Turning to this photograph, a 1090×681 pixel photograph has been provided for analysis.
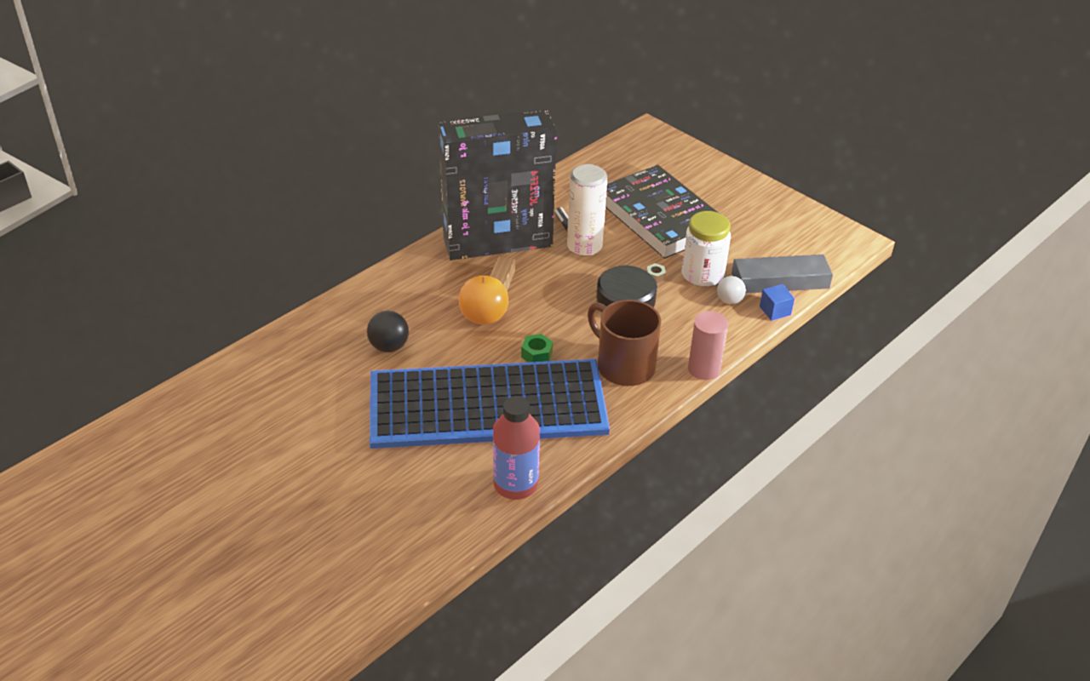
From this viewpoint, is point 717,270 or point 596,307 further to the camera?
point 717,270

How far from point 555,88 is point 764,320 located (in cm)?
179.6

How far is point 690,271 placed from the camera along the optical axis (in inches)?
67.87

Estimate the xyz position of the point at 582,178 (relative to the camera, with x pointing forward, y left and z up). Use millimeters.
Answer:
(1701, -54, 231)

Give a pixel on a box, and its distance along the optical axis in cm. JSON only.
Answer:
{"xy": [497, 183], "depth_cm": 169.6}

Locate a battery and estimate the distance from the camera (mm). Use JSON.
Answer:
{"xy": [562, 217], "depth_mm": 1833}

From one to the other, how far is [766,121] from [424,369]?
1.919 meters

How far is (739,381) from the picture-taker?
2.479m

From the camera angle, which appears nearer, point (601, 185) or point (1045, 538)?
point (601, 185)

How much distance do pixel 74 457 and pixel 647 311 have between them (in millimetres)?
747

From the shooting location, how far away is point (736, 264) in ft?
5.687

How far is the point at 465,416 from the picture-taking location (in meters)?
1.512

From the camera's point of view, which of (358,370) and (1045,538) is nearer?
(358,370)

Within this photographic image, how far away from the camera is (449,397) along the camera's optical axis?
153.7cm

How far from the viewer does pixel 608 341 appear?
154.7 cm

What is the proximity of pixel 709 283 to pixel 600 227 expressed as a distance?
18.0 centimetres

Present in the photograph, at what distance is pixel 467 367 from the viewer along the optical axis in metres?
1.583

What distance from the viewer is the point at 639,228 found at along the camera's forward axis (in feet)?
5.955

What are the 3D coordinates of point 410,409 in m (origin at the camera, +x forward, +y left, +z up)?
(1.520, 0.171, -0.087)
